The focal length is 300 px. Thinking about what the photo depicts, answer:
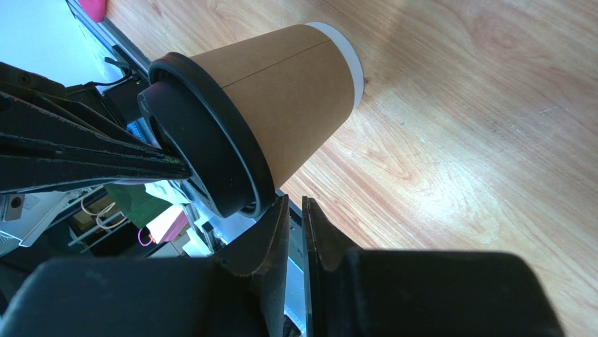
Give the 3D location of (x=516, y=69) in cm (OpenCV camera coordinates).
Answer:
(8.6, -3.8, 11.6)

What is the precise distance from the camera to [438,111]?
0.150 m

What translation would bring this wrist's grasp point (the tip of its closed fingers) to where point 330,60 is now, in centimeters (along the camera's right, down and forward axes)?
(1.9, -7.3, 0.8)

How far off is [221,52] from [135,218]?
1.128 m

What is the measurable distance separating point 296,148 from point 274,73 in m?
0.036

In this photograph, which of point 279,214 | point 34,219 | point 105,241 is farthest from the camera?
point 105,241

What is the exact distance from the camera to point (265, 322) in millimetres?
65

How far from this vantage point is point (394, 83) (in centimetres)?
16.0

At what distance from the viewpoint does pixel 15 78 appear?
14.4 centimetres

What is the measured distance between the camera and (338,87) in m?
0.160

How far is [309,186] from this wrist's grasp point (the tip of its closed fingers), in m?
0.151

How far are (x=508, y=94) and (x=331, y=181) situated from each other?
15.8 centimetres

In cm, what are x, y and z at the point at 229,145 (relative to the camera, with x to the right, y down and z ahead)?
(-2.7, -0.9, 12.3)

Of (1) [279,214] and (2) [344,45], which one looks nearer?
(1) [279,214]

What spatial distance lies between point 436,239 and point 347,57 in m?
0.137

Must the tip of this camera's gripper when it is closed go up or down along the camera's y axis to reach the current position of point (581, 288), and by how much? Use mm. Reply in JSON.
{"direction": "down", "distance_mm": 43}

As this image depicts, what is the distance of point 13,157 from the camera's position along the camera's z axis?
117 mm

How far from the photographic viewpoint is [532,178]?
0.135 meters

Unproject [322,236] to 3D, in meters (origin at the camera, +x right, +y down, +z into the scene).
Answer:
(0.008, 0.021, 0.092)

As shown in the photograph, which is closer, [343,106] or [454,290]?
[454,290]

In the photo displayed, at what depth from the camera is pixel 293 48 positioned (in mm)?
148

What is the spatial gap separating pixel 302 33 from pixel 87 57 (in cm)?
78.7

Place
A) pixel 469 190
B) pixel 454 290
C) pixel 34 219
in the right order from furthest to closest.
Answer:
1. pixel 34 219
2. pixel 469 190
3. pixel 454 290

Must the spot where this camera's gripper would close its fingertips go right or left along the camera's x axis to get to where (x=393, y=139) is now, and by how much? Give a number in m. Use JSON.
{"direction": "right", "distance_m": 0.060}

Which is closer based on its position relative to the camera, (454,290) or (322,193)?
(454,290)

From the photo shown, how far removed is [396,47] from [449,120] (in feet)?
0.147

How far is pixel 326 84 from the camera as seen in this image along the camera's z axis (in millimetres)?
153
